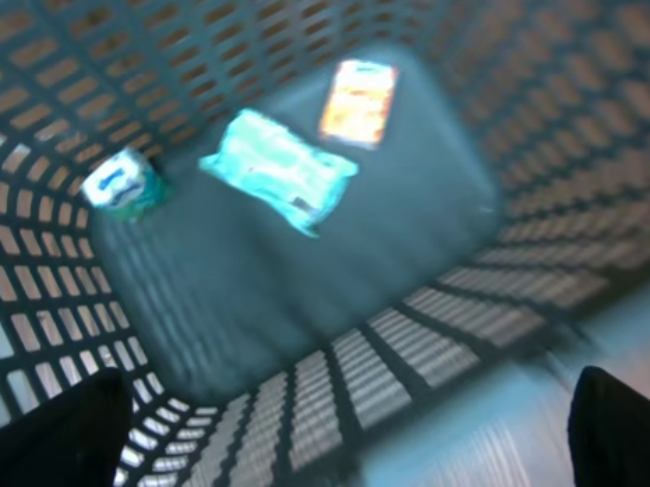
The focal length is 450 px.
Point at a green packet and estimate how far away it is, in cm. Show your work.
Position in the image: (268, 163)
Opposite edges: (225, 133), (337, 203)
Apparent span = sqrt((337 - 225)^2 + (203 - 133)^2) = 132 px
True span ≈ 12.2 cm
Distance from the camera = focal length * true span / apparent span = 450 * 12.2 / 132 = 41.6 cm
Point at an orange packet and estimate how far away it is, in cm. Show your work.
Position in the image: (357, 105)
Opposite edges: (348, 142), (368, 61)
Apparent span = sqrt((368 - 348)^2 + (142 - 61)^2) = 83 px
True span ≈ 8.1 cm
Distance from the camera = focal length * true span / apparent span = 450 * 8.1 / 83 = 43.9 cm
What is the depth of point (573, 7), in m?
0.252
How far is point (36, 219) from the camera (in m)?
0.350
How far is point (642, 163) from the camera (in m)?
0.258
